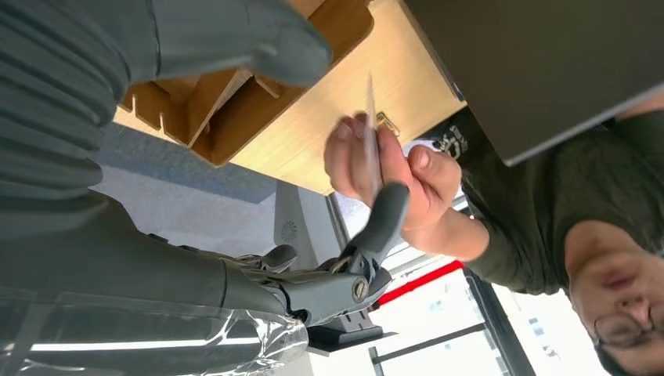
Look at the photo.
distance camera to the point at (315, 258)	43.4 in
